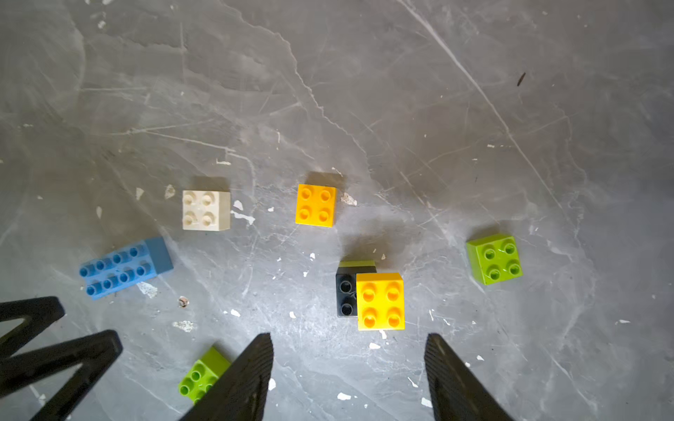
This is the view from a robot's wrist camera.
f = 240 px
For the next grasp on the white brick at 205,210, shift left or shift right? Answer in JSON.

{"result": "left"}

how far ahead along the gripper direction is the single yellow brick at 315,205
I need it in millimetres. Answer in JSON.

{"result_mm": 115}

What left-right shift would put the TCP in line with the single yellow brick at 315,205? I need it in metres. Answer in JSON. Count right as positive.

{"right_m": -0.026}

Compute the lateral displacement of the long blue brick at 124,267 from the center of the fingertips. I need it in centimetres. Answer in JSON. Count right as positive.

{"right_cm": -19.4}

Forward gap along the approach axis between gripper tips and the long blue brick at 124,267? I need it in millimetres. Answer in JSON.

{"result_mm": 99}

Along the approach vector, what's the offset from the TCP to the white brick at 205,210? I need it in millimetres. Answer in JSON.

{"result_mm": 116}

